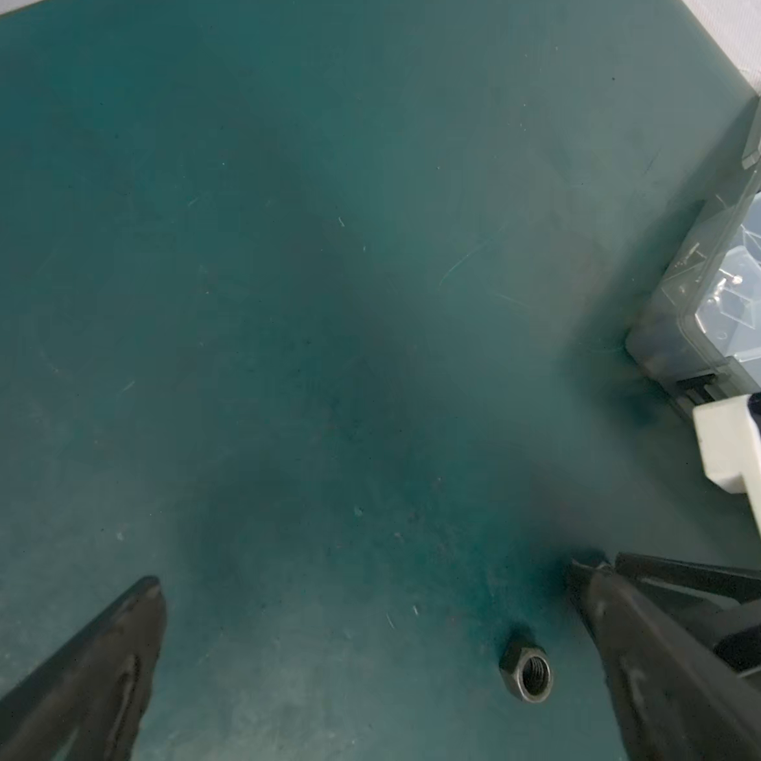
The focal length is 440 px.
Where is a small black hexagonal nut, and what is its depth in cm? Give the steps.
Position in the image: (526, 673)
Edges: (510, 691), (542, 650)
Size in pixels = sqrt((542 - 510)^2 + (691 - 650)^2) = 52 px
Real size: about 2.2 cm
Distance = focal length * real size / size in pixels = 440 * 2.2 / 52 = 18.6 cm
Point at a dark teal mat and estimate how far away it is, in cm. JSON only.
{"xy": [166, 286], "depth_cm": 19.4}
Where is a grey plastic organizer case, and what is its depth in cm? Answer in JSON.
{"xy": [668, 320], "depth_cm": 24.8}
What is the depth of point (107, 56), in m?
0.212
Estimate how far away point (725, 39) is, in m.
0.442
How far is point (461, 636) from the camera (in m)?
0.202
